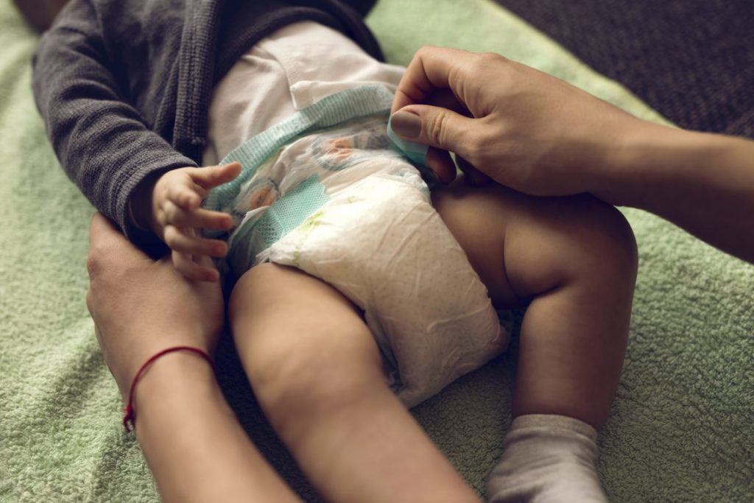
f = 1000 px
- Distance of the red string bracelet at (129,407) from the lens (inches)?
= 23.0
